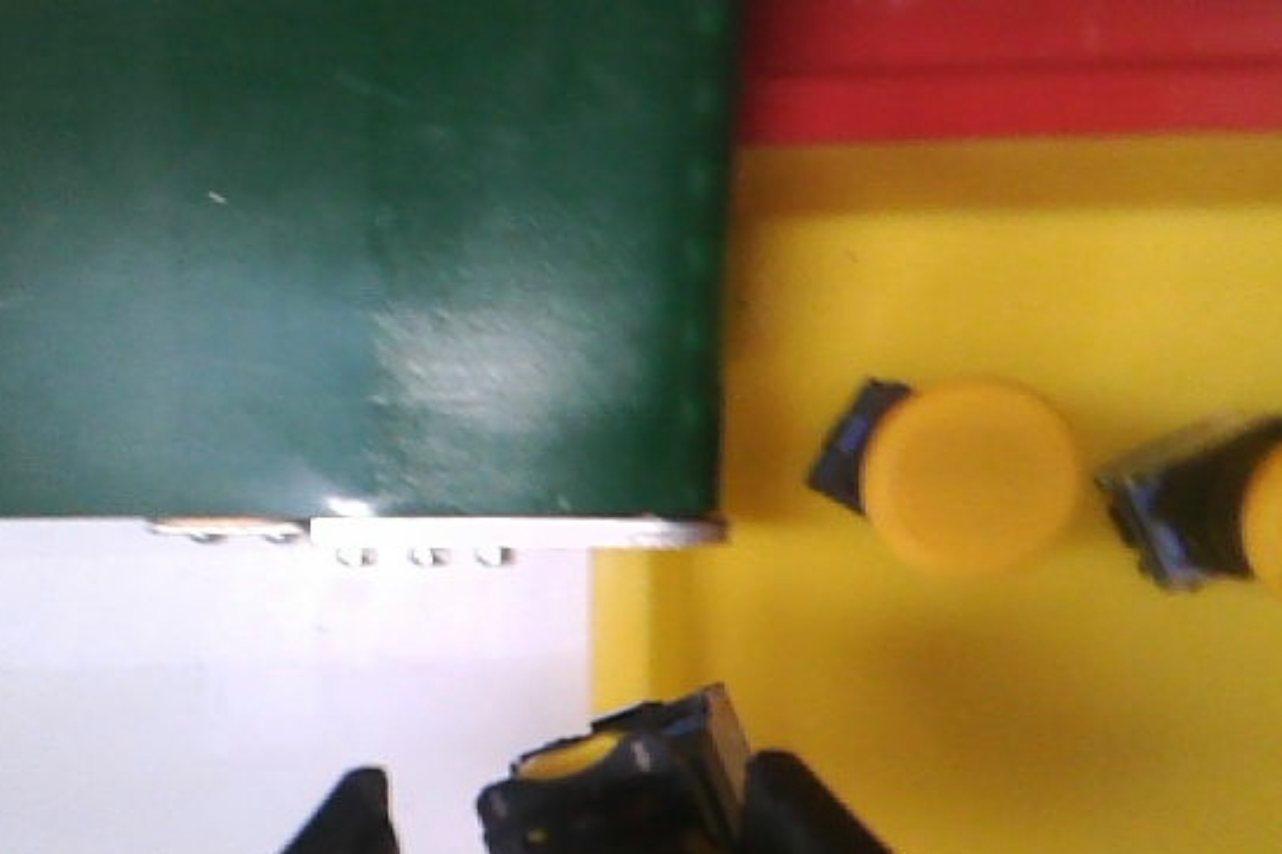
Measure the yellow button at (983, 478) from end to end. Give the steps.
Actual span ≈ 3.8 cm
Edges: (862, 478), (1083, 478)
Span in pixels = 1083 − 862 = 221 px
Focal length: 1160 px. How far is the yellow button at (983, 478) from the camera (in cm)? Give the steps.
Depth = focal length × actual span / span in pixels = 1160 × 3.8 / 221 = 19.9 cm
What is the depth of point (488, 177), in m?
0.219
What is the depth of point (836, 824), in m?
0.097
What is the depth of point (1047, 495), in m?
0.207
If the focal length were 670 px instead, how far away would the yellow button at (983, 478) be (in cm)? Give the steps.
Depth = focal length × actual span / span in pixels = 670 × 3.8 / 221 = 11.5 cm
